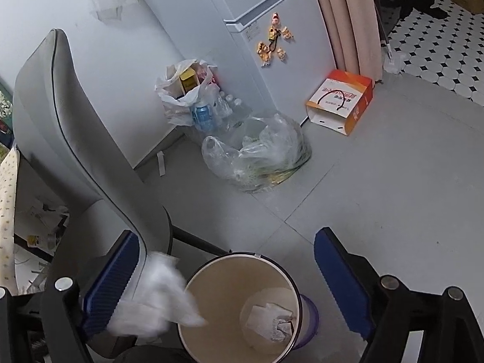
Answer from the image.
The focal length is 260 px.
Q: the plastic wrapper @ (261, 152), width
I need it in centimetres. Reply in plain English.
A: The width of the plastic wrapper @ (261, 152) is 35.2 centimetres.
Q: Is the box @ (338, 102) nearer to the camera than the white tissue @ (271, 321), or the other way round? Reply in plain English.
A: Checking the white tissue @ (271, 321) against the box @ (338, 102), the one with less depth is the white tissue.
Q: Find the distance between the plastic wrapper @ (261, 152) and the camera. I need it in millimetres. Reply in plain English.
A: The estimated depth of the plastic wrapper @ (261, 152) from the camera is 884 millimetres.
